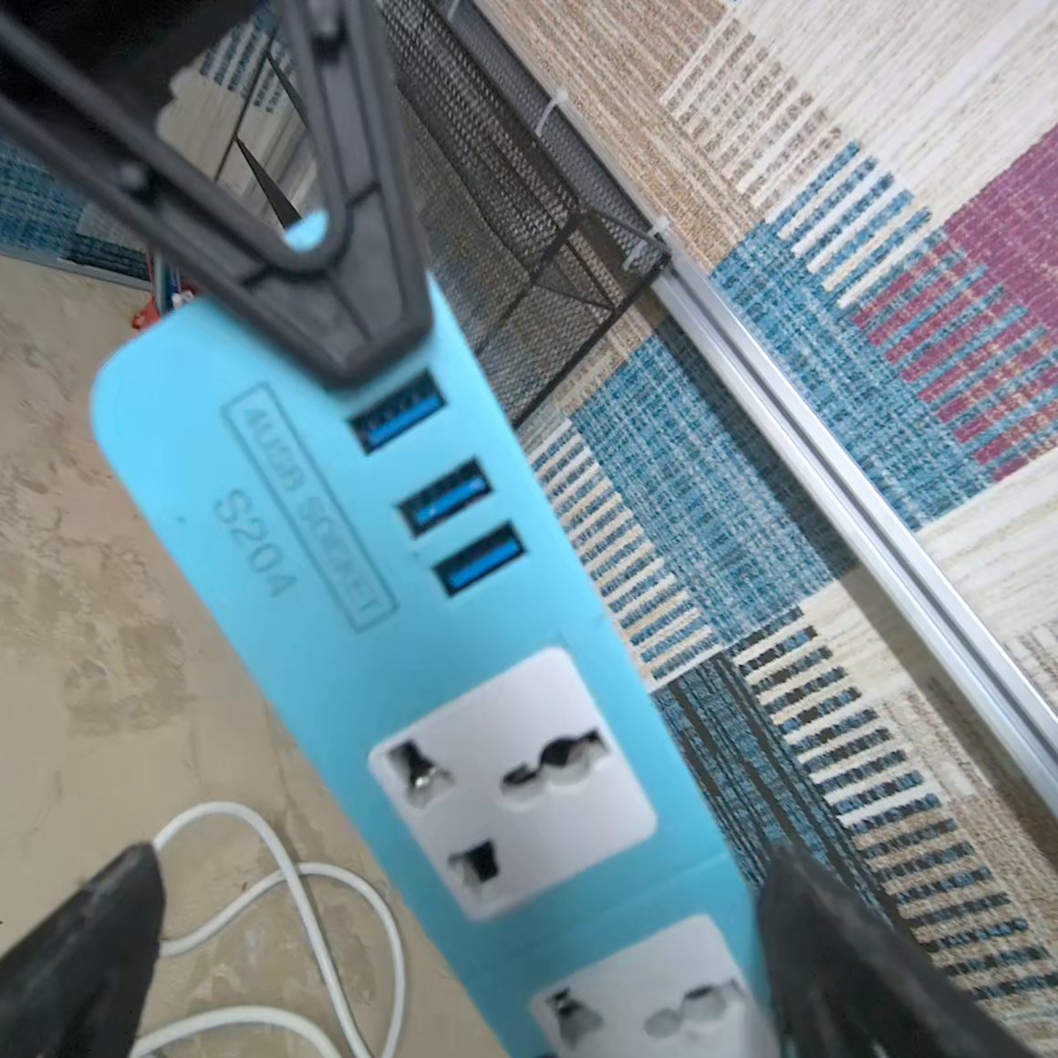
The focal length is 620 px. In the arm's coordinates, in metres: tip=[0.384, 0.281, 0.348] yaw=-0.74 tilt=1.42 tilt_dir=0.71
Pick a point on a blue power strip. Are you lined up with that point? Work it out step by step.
Blue power strip: at (356, 526)
Spot straight below the gripper: (468, 893)
Gap right in the picture ~ -0.045 m
Gap up in the picture ~ 0.018 m
Picture right, in the arm's axes = (cos(yaw), sin(yaw)) = (cos(-0.74), sin(-0.74)) = (0.738, -0.674)
Picture up, in the arm's axes = (-sin(yaw), cos(yaw)) = (0.674, 0.738)
Move = gap right * picture right + gap up * picture up = -0.045 * (0.738, -0.674) + 0.018 * (0.674, 0.738) = (-0.021, 0.044) m
Target = tip + move = (0.384, 0.281) + (-0.021, 0.044) = (0.363, 0.325) m
Distance to move = sqrt((-0.021)**2 + 0.044**2) = 0.049 m
Lined up (within 0.02 m)? 0.049 >= 0.02, so no
